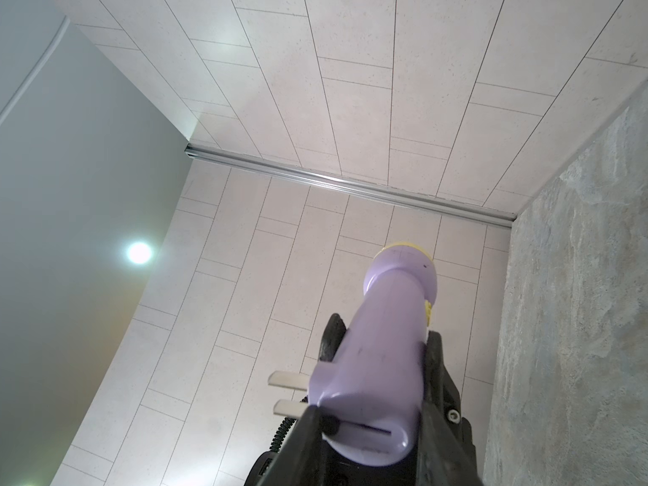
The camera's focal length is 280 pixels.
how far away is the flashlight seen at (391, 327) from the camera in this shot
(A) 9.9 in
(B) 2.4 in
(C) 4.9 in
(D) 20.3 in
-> C
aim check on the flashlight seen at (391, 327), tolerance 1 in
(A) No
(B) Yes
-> B
